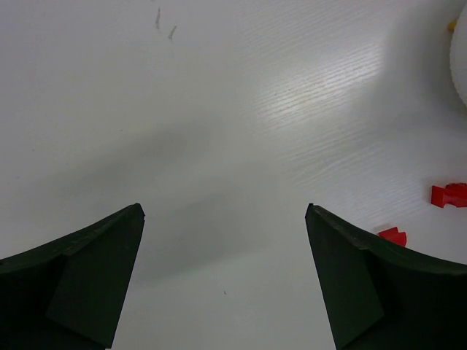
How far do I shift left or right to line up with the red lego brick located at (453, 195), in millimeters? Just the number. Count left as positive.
-209
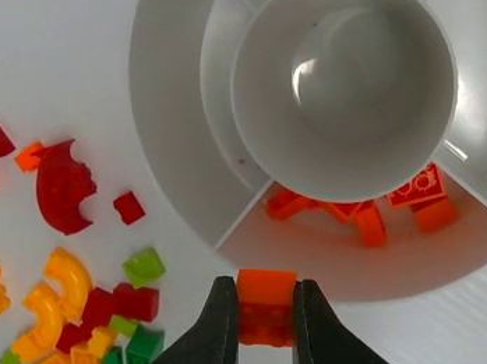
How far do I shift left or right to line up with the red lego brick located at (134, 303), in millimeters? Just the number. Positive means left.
77
